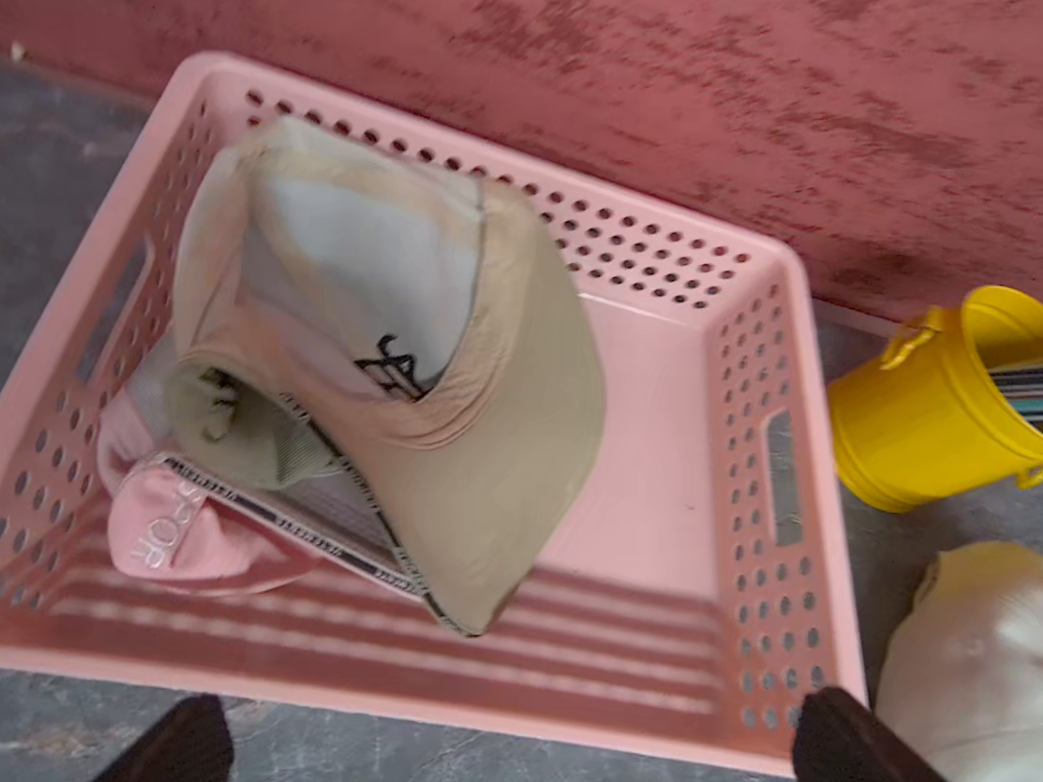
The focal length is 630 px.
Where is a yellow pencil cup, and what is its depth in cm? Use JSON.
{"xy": [928, 433], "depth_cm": 35.5}
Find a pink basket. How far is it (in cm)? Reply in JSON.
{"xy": [672, 628], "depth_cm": 33.3}
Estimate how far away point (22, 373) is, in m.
0.217
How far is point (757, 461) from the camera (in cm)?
34.4
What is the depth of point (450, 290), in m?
0.327
